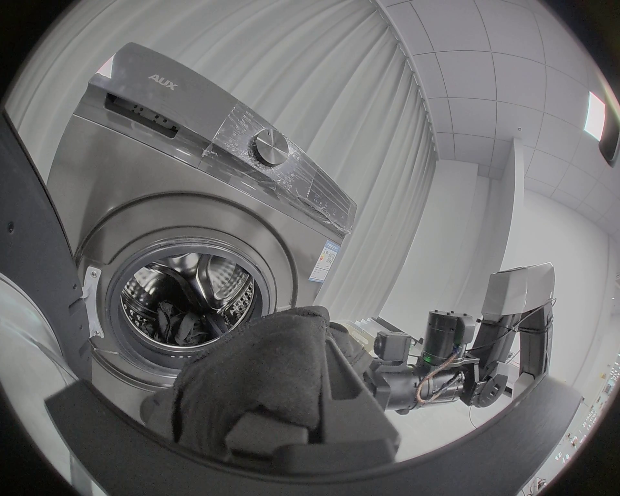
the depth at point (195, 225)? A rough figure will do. approximately 22 centimetres
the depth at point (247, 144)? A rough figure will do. approximately 21 centimetres
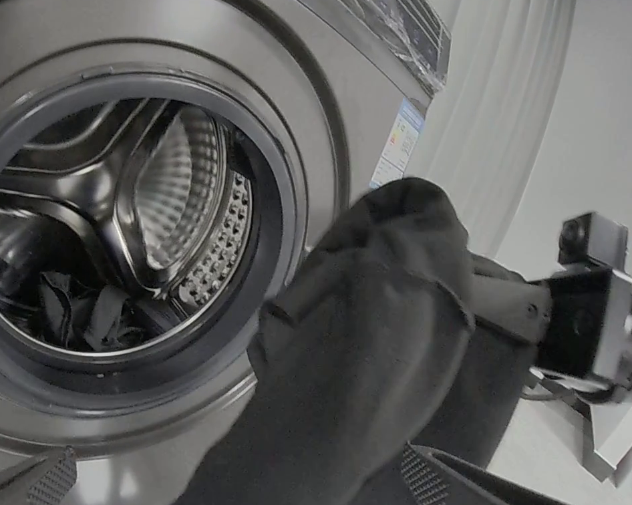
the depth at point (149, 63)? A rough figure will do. approximately 20 centimetres
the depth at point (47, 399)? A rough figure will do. approximately 24 centimetres
